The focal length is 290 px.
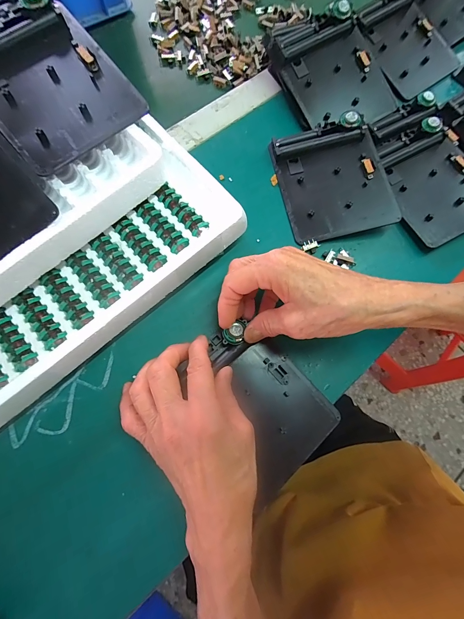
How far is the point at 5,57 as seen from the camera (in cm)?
23.6

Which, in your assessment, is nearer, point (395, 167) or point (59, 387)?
point (59, 387)

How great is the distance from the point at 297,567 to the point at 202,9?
69.7 cm

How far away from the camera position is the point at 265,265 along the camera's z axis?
0.202 meters

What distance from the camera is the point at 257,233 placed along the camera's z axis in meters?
0.301

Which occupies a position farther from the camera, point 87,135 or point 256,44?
point 256,44

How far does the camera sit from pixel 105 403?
253 mm

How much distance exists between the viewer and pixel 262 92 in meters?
0.353

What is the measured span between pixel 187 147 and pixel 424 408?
114.6 cm

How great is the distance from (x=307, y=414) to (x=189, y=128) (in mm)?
335

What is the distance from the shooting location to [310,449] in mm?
247

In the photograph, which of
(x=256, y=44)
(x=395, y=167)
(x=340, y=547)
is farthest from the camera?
(x=256, y=44)

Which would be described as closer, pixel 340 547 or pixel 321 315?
pixel 321 315

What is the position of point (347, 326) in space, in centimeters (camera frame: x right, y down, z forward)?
(7.8, 1.1, 19.2)

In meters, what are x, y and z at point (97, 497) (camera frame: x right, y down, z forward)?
(-0.109, 0.153, 0.238)

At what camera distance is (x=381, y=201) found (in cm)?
29.8

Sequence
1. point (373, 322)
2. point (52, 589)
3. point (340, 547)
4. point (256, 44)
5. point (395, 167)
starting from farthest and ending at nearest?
point (256, 44)
point (395, 167)
point (340, 547)
point (52, 589)
point (373, 322)

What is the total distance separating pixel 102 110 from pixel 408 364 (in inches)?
46.48

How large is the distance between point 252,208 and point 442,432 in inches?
44.54

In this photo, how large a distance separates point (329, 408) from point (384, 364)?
802mm

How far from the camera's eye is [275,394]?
257 millimetres

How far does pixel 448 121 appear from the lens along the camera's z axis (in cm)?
34.3

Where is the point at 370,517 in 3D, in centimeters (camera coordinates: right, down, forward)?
(14.2, 21.3, 29.5)
